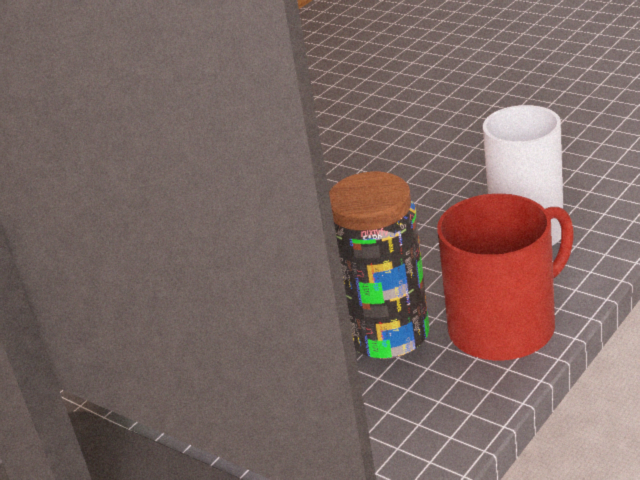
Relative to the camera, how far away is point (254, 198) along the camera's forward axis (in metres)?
0.51

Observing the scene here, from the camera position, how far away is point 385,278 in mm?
877

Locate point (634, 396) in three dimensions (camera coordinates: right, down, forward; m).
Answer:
(0.582, 0.289, 2.131)

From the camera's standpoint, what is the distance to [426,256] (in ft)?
3.40

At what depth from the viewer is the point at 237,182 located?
506 millimetres

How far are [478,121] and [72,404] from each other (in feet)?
1.76

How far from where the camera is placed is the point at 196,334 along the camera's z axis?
1.943 feet

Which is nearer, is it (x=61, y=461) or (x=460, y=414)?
(x=61, y=461)

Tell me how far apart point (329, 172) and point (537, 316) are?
1.164ft

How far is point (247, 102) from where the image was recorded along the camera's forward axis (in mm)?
474

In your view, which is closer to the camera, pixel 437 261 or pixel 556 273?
pixel 556 273

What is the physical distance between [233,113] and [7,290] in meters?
0.24

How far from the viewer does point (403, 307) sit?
0.90 m

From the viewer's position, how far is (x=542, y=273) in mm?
877

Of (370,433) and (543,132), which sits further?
(543,132)

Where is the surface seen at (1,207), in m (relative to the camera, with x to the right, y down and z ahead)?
(-0.176, -0.018, 0.638)

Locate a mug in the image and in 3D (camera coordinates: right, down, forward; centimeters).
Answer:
(525,159), at (17.2, -6.8, 96.7)

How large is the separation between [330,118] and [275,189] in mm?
794
